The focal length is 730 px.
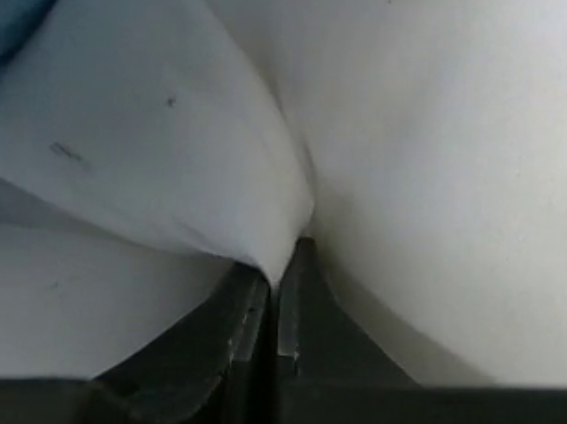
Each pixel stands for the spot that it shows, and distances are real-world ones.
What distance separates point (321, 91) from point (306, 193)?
0.78 inches

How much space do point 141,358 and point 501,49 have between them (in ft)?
0.290

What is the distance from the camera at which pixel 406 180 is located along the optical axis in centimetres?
13.2

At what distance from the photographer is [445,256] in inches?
5.06

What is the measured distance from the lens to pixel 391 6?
0.137 m

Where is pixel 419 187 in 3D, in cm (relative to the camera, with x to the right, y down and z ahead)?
(2.5, -0.4, 13.1)

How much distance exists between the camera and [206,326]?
0.098 m

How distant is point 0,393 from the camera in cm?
3.5

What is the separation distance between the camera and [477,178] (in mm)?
129

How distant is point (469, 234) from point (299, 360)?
0.176 feet

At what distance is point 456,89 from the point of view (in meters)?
0.133

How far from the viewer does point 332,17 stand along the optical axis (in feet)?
0.455

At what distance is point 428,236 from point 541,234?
0.020 meters

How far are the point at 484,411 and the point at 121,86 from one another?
0.389 feet

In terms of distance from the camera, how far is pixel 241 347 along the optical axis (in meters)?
0.092

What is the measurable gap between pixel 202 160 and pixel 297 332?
0.049m

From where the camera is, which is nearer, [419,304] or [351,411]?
[351,411]

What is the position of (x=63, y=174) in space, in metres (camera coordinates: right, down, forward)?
(-0.042, -0.007, 0.143)

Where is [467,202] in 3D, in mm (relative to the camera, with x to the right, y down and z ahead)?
(33, -2, 129)
